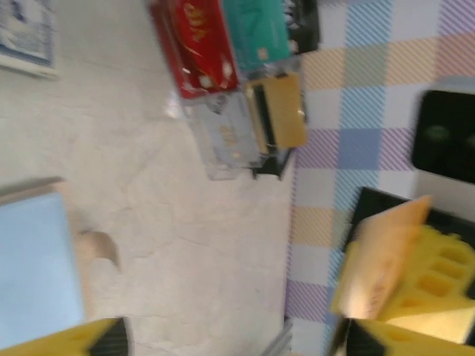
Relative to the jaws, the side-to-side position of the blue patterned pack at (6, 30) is 4.6 inches to the left.
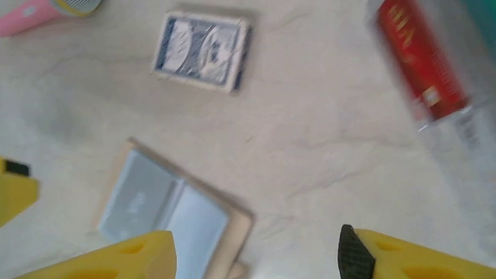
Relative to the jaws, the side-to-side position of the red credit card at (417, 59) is 4.2 inches to the right.
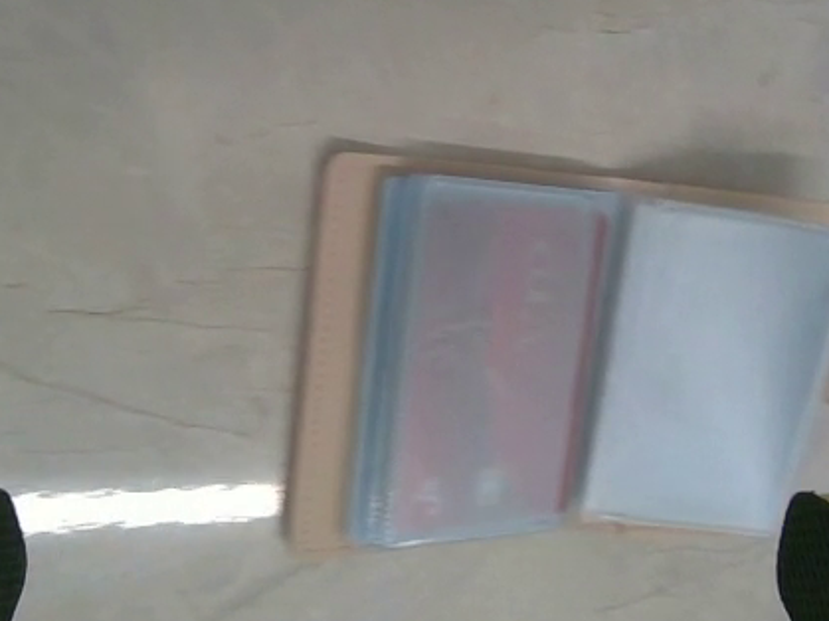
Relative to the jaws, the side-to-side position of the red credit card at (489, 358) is 0.9 inches to the right.
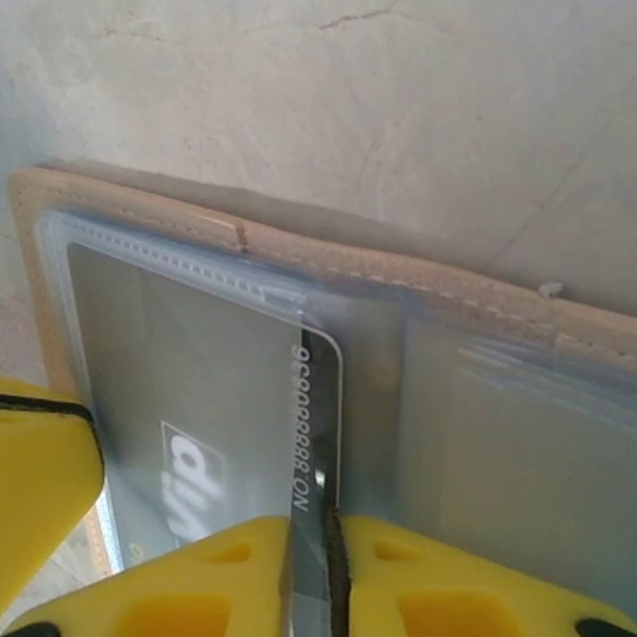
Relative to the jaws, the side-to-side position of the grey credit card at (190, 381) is 0.7 inches to the left.
